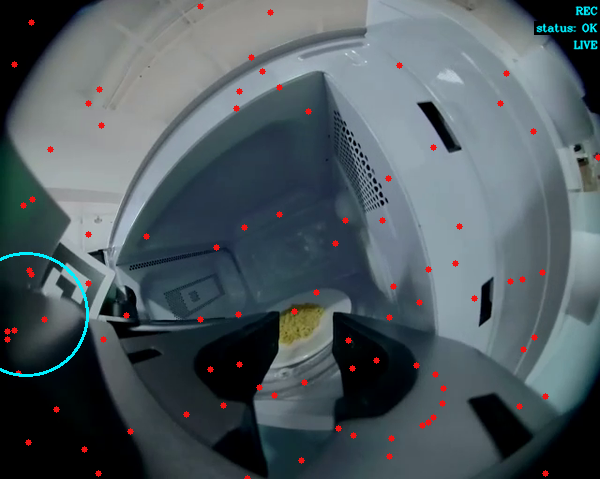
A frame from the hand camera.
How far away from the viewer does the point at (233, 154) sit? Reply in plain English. 7.4 cm from the camera.
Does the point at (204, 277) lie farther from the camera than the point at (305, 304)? yes
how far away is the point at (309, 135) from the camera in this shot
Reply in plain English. Depth: 8.2 cm.
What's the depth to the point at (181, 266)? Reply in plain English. 21.4 cm.
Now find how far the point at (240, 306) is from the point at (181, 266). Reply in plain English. My estimate is 16.8 cm.
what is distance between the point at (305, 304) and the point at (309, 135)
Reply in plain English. I'd say 19.6 cm.
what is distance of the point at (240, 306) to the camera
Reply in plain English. Approximately 31.3 cm.
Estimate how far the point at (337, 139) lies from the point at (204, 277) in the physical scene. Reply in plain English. It's about 34.0 cm.
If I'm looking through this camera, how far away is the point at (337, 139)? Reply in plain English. I'd say 7.6 cm.
